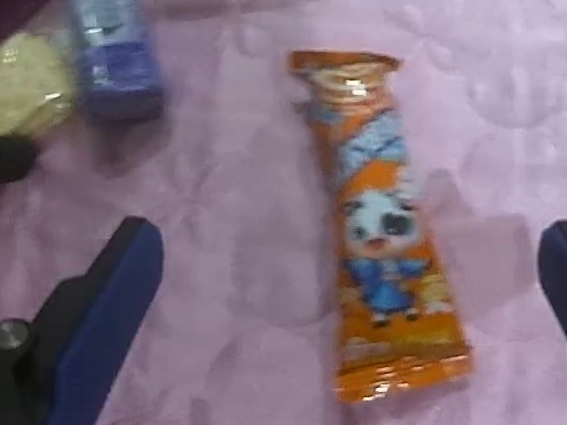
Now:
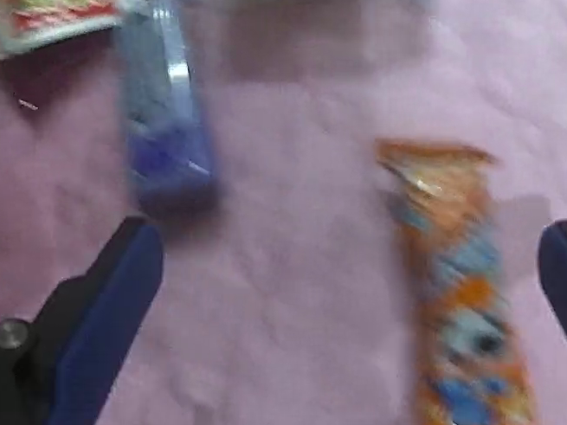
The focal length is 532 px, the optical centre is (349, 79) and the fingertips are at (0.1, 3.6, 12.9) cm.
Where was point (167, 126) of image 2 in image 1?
[102, 48]
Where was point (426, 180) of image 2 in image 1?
[334, 80]
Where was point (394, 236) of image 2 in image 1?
[310, 140]
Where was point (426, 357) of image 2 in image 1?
[341, 243]
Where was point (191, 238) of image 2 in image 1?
[122, 155]
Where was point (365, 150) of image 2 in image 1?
[281, 66]
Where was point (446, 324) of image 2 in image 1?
[355, 207]
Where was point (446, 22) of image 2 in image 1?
out of view
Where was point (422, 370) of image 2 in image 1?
[339, 258]
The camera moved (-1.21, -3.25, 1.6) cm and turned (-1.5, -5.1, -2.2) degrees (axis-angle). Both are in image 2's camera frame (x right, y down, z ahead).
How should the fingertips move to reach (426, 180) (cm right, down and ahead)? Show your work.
Match in image 1: (334, 80)
Lens distortion: small
Without the rotation = (334, 80) rotated by (1.5, 5.1, 2.2) degrees = (382, 66)
Disparity in y = 66 - 180 = -114 px
Pixels from centre = 66 - 79 = -13 px
Depth = (focal length * move down - pixels from centre * move ahead) / disparity = (532 * (-3.25) - (-13) * 1.6) / (-114) = (-1729 - (-20.8)) / (-114) = -1708.2 / (-114) = 15.0 cm
Right of the camera = (x - centre x) * depth / focal length = (426 - 349) * 15.0 / 532 = 2.2 cm
Down from the camera = (y - centre y) * depth / focal length = (180 - 79) * 15.0 / 532 = 2.8 cm
From the fingertips = (right, down, depth) - fingertips = (2.2, 2.8, 15.0) - (0.1, 3.6, 12.9) = (2.1, -0.8, 2.1) cm
If I closed now, would that point be between the fingertips? no
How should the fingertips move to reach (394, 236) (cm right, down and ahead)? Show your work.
Match in image 1: (310, 140)
Lens distortion: small
Without the rotation = (310, 140) rotated by (1.5, 5.1, 2.2) degrees = (355, 125)
Disparity in y = 125 - 236 = -111 px
Pixels from centre = 125 - 79 = 46 px
Depth = (focal length * move down - pixels from centre * move ahead) / disparity = (532 * (-3.25) - 46 * 1.6) / (-111) = (-1729 - 73.6) / (-111) = -1802.6 / (-111) = 16.2 cm
Right of the camera ~ 1.4 cm
Down from the camera ~ 5.0 cm
From the fingertips = (right, down, depth) - fingertips = (1.4, 5.0, 16.2) - (0.1, 3.6, 12.9) = (1.3, 1.4, 3.3) cm
If I closed now, would that point be between the fingertips? no
